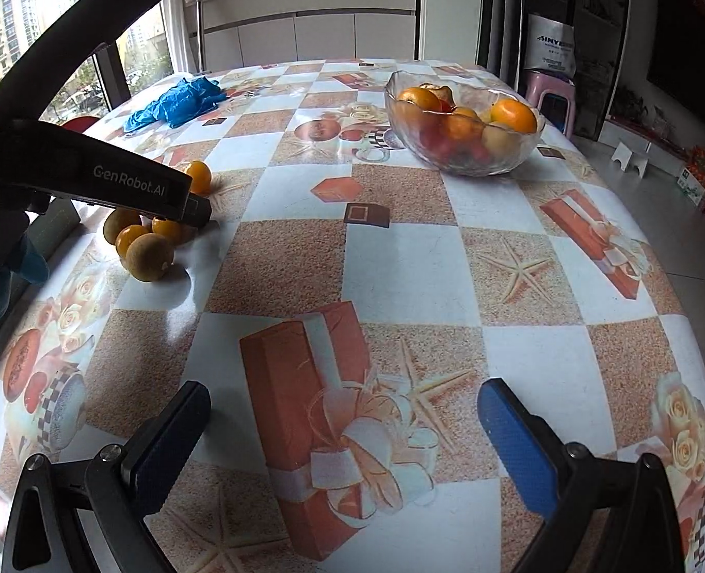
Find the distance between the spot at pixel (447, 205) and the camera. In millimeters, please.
Roughly 188 mm.
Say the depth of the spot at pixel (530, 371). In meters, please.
Roughly 0.12 m.
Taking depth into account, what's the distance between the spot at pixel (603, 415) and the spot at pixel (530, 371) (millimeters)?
Roughly 45 mm.
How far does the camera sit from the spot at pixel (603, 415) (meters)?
Roughly 0.10 m.
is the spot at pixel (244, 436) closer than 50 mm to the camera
No.
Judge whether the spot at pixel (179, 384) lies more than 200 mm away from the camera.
No.
